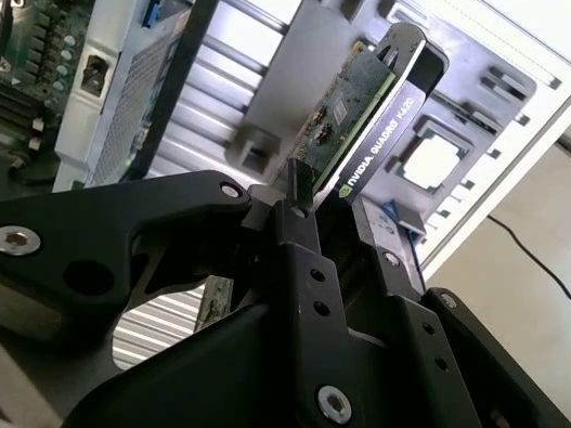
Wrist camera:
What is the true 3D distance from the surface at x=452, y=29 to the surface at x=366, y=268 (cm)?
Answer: In the real scene, the surface at x=452, y=29 and the surface at x=366, y=268 are separated by 30.6 cm, point to point.
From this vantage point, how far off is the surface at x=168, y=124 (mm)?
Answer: The z-distance from the camera to the surface at x=168, y=124 is 404 mm.
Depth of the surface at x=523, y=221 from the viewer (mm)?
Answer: Along the camera's viewing axis, the surface at x=523, y=221 is 1488 mm out.
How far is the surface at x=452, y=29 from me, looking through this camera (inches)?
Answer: The surface at x=452, y=29 sits 13.6 in from the camera.
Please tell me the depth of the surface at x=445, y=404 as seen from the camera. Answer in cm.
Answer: The surface at x=445, y=404 is at a depth of 7.1 cm.
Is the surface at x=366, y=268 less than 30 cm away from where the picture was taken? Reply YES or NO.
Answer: YES
